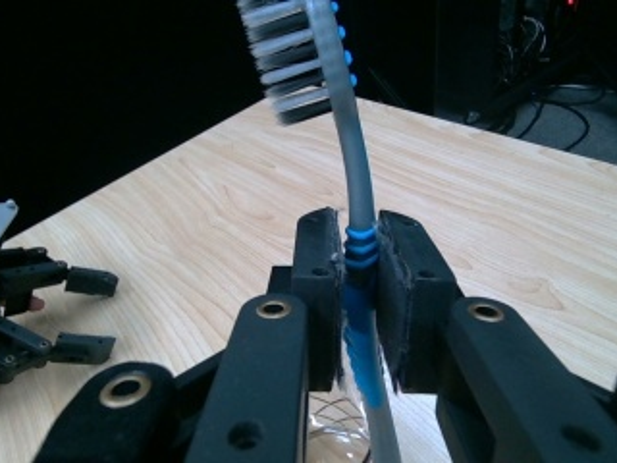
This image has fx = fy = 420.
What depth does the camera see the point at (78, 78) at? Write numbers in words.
Sixty-eight centimetres.
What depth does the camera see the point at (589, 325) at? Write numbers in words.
Twenty-six centimetres.
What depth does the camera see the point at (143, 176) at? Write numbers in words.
Fifty-five centimetres.
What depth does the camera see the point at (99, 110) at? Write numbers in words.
Seventy-two centimetres.
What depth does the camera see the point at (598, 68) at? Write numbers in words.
One hundred fifty-two centimetres.
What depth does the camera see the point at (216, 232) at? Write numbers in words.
Forty-three centimetres.
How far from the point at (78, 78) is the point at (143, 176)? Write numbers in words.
Twenty-seven centimetres.
